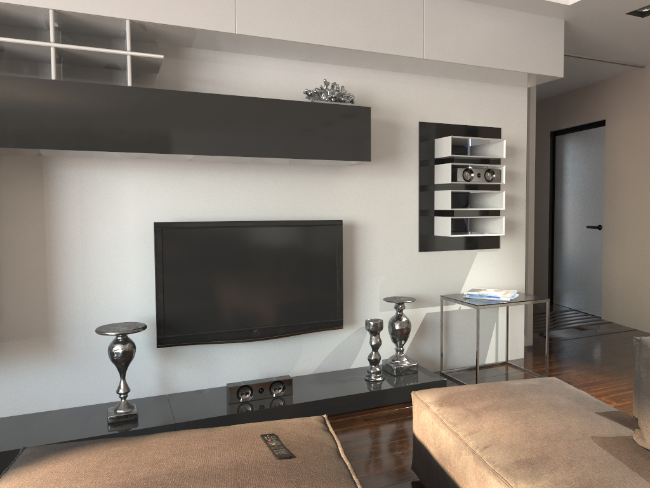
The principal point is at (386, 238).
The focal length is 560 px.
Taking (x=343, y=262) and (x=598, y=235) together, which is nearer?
(x=343, y=262)

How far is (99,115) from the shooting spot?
2.67 m

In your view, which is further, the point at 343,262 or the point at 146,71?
the point at 343,262

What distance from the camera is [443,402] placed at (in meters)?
2.27

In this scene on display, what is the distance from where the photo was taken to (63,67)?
2.90 m

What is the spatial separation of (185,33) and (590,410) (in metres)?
2.64

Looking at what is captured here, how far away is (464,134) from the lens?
4.03 m

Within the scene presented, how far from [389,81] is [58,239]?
220cm

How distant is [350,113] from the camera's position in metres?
3.24

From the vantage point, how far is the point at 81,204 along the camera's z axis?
9.81 feet

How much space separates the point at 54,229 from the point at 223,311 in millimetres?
976

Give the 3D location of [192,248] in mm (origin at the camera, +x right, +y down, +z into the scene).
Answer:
(-1084, 54, 3124)

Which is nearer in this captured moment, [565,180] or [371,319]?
[371,319]

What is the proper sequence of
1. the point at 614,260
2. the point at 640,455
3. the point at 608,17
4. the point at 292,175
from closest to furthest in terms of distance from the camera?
the point at 640,455 < the point at 292,175 < the point at 608,17 < the point at 614,260

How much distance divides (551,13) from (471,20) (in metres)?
0.63

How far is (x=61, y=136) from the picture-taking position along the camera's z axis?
2601mm

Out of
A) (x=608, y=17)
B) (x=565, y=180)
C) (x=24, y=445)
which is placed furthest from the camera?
(x=565, y=180)

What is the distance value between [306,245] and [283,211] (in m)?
0.27

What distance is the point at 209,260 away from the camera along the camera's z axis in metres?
3.17

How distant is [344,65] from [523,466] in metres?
2.70

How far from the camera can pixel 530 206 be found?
4714mm

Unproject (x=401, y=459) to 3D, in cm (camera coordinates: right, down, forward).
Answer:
(7, 104, 264)

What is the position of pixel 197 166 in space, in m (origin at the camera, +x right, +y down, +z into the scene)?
(-1.09, -0.42, 3.24)
